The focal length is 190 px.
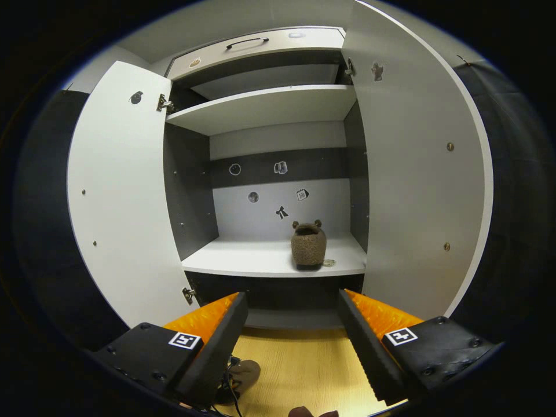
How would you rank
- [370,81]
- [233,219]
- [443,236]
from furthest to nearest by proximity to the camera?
[233,219] > [370,81] > [443,236]

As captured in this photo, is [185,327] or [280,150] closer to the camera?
[185,327]

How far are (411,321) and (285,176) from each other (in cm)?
60.9

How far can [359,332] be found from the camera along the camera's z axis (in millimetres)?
76

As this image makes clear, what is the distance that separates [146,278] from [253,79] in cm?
70.6

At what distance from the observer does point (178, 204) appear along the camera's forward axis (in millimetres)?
476

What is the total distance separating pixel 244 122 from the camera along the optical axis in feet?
1.783

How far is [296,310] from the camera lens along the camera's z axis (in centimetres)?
46.0

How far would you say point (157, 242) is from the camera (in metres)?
0.356

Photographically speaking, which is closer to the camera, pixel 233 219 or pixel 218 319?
pixel 218 319

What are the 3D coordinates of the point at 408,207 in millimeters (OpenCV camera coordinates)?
(162, -3, 191)

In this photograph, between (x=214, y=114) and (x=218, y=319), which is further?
(x=214, y=114)

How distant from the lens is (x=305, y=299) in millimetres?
508

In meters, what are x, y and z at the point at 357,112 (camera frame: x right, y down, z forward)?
(0.200, -0.285, 0.385)

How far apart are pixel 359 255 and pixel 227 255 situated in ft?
1.190

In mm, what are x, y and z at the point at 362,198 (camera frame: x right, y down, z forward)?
(219, -29, 447)

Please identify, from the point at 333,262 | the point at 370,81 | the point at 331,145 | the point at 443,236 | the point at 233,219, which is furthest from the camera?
the point at 233,219

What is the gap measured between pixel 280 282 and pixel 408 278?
520 mm

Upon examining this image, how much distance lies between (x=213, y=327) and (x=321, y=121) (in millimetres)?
678

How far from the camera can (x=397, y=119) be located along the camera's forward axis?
178 mm

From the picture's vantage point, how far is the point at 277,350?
39.5 centimetres

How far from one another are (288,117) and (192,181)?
1.267ft

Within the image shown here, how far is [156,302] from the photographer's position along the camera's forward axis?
29.6 centimetres
